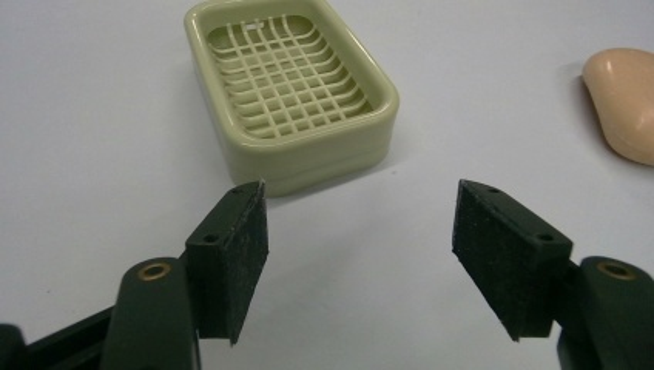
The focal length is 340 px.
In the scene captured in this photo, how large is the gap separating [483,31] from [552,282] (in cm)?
24.4

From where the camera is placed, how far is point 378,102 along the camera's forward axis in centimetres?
16.2

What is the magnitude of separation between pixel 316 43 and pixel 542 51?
0.563 ft

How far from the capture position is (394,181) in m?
0.169

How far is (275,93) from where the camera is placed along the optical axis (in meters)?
0.175

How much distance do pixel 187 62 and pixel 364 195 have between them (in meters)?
0.143

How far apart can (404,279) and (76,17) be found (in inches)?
10.76

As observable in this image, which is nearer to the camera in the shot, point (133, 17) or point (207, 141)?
point (207, 141)

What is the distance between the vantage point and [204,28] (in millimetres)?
192

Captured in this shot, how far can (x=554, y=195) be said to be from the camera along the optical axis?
17.0 cm

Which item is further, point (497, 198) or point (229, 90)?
point (229, 90)

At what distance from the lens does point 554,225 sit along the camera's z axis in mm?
160

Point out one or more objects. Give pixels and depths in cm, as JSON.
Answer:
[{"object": "peach oval soap bar", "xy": [627, 105], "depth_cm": 18.4}]

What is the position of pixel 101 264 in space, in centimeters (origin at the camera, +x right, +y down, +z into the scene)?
(-9.2, 3.2, 13.5)

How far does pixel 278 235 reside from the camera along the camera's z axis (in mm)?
148

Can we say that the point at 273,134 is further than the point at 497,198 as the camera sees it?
Yes

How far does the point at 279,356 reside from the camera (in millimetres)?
121

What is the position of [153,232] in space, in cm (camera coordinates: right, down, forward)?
(-7.5, 2.0, 14.5)
